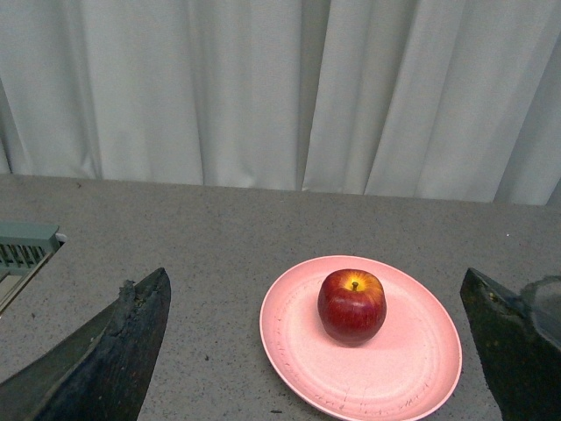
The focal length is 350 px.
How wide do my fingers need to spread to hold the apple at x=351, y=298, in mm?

Probably around 73 mm.

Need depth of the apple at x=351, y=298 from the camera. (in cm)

36.7 cm or so.

